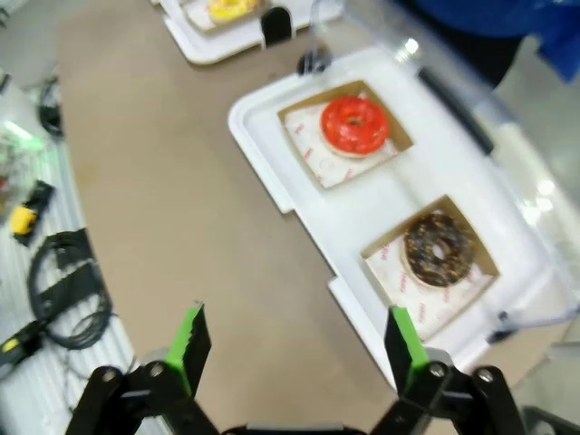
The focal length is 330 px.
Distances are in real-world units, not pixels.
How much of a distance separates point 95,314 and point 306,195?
0.438 m

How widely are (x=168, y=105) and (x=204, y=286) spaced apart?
29.2cm

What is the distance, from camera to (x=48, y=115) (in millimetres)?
623

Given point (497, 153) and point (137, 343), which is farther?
point (137, 343)

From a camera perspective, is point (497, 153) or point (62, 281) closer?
point (497, 153)

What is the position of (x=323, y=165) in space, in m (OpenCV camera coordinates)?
(0.044, -0.078, 0.425)

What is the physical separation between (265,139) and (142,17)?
0.450 metres

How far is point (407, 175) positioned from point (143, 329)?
1.316 feet

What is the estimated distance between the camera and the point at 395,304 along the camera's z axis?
36.9cm

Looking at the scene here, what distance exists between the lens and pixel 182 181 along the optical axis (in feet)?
1.418

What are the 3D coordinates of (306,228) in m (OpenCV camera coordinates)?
(0.019, 0.005, 0.389)

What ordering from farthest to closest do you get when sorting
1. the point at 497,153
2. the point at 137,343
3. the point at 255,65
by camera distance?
1. the point at 255,65
2. the point at 137,343
3. the point at 497,153

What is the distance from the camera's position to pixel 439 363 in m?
0.093

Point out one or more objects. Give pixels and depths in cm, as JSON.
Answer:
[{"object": "red glazed donut", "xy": [355, 124], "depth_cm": 41.4}, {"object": "dark chocolate donut", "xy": [436, 250], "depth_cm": 36.8}]

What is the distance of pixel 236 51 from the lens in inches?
18.81

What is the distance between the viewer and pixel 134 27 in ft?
1.790

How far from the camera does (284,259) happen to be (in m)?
0.398

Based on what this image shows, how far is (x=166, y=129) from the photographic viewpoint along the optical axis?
18.08 inches
